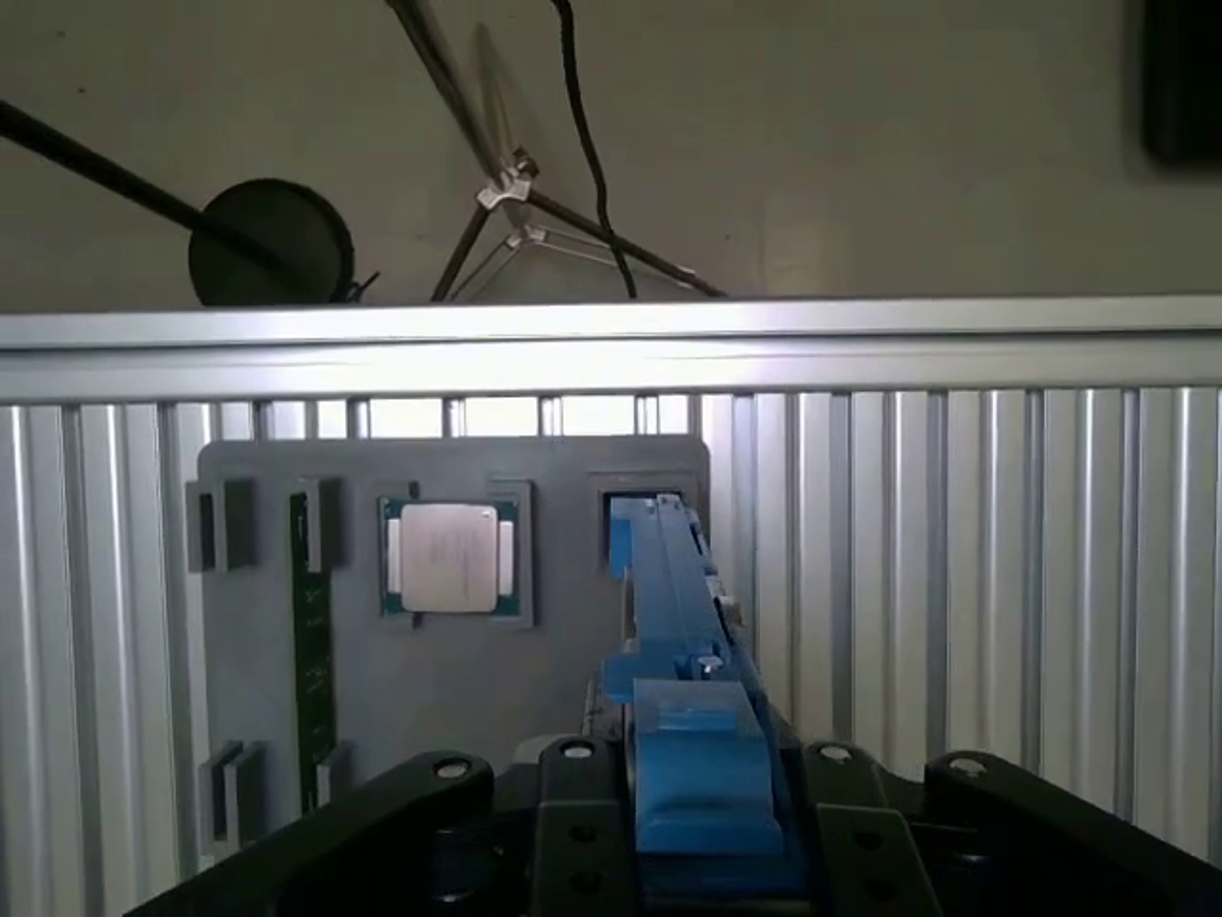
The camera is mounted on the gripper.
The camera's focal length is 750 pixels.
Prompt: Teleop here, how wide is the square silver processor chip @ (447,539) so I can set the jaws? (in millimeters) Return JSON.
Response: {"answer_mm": 38}

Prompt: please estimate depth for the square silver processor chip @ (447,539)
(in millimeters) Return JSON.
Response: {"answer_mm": 287}

